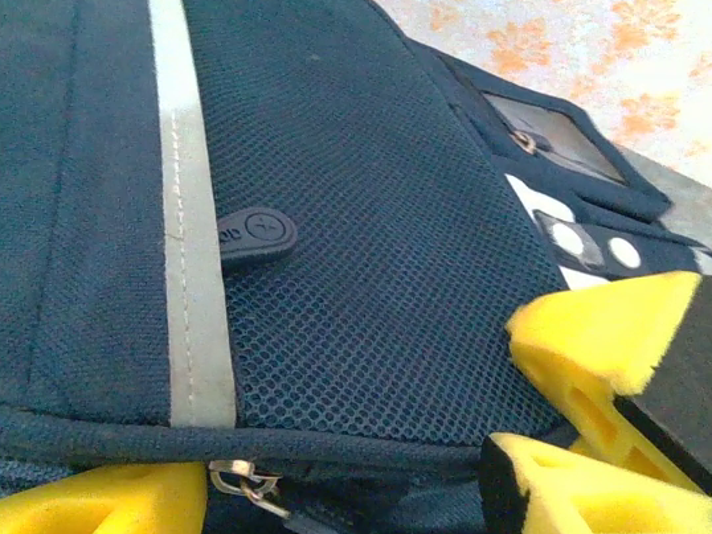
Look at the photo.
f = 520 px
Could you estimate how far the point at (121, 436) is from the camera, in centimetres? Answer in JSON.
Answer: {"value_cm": 6.9}
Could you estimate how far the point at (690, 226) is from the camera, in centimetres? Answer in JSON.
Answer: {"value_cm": 49.3}
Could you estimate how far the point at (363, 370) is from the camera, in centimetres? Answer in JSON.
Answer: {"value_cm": 9.8}
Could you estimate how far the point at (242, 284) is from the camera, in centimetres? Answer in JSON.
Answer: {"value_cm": 10.0}
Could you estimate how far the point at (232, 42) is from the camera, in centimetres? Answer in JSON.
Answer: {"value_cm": 16.2}
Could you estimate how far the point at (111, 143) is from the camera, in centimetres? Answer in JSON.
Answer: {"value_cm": 10.7}
